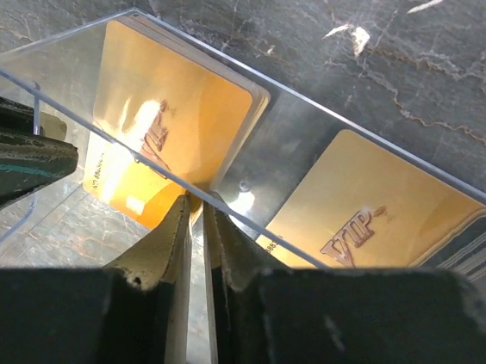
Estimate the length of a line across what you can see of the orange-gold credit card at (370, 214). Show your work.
Actual span ~ 4.8 cm
Edges: (304, 177), (433, 250)
Span in pixels = sqrt((433 - 304)**2 + (250 - 177)**2) = 148 px
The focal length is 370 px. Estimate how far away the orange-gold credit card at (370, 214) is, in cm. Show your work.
Depth = focal length * actual span / span in pixels = 370 * 4.8 / 148 = 12.0 cm
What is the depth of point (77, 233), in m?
0.225
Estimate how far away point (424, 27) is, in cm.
9.8
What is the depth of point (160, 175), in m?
0.151
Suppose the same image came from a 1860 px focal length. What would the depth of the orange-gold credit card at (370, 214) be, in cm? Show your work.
Depth = focal length * actual span / span in pixels = 1860 * 4.8 / 148 = 60.3 cm
